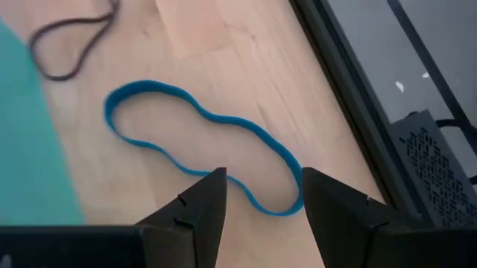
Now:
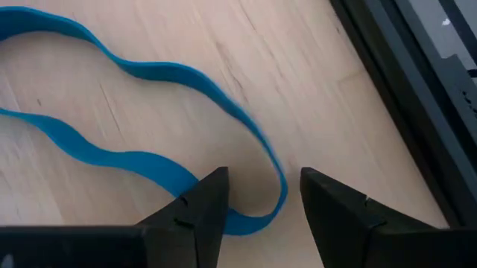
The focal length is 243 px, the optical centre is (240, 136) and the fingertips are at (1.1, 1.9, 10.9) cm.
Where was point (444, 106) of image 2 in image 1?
[394, 157]
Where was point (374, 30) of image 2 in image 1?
[356, 110]
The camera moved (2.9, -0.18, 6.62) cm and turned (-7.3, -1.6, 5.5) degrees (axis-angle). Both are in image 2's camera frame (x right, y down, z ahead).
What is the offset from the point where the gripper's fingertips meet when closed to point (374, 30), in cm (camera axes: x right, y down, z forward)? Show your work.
In image 1: (356, 110)
Lens distortion: small
With the camera's turn undone = (356, 110) rotated by (7.3, 1.6, -5.5) degrees = (363, 66)
Shift in y = 66 - 30 = 36 px
Pixels from centre = 66 - 136 = -70 px
Depth = (focal length * move down - pixels from centre * move ahead) / shift = (243 * (-0.18) - (-70) * 6.62) / 36 = (-43.74 - (-463.4)) / 36 = 419.66 / 36 = 11.7 cm
Right of the camera = (x - centre x) * depth / focal length = (374 - 240) * 11.7 / 243 = 6.5 cm
Down from the camera = (y - centre y) * depth / focal length = (30 - 136) * 11.7 / 243 = -5.1 cm
Offset = (right, down, depth) - fingertips = (6.5, -5.1, 11.7) - (1.1, 1.9, 10.9) = (5.4, -7.0, 0.8) cm
Would the fingertips close on that exact spot? no
